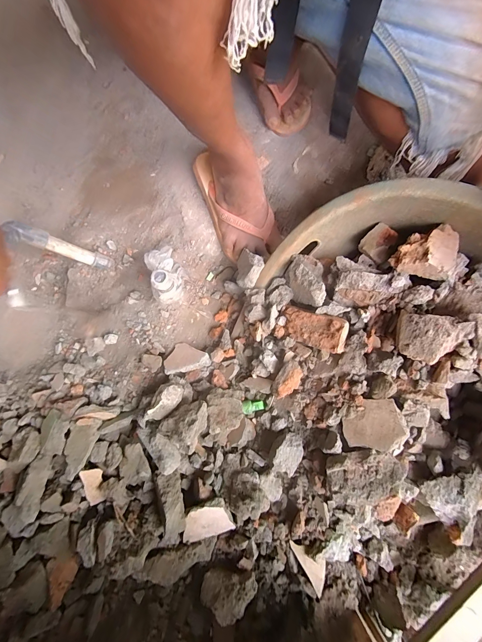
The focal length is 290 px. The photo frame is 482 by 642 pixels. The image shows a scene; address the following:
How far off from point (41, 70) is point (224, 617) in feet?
3.297

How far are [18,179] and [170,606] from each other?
29.82 inches

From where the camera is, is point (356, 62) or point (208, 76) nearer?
point (208, 76)

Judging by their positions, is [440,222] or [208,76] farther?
[440,222]

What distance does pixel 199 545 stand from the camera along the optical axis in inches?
15.41

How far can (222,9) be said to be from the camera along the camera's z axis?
0.214m

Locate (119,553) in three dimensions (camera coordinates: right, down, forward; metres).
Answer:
(-0.157, 0.301, 0.370)

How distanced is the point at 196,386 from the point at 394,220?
380 millimetres

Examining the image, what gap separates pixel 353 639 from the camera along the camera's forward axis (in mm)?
319

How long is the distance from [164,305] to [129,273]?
0.314 feet

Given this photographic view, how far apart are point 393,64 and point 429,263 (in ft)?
0.773

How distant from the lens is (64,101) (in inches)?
23.92

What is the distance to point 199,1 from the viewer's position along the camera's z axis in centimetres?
19.5

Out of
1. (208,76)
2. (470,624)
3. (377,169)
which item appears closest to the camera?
(208,76)

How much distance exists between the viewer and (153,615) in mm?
360

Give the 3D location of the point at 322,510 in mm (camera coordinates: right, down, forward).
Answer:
(110, 254, 382)

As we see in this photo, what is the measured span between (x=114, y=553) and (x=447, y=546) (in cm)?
45.4

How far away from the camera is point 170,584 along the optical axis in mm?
375

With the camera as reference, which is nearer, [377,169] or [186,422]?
[186,422]

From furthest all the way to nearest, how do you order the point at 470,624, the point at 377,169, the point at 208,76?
the point at 377,169 > the point at 470,624 > the point at 208,76

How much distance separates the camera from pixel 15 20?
0.642 meters

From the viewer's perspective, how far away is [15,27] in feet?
2.101

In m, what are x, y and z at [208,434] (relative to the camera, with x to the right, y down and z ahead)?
(-0.048, 0.167, 0.423)
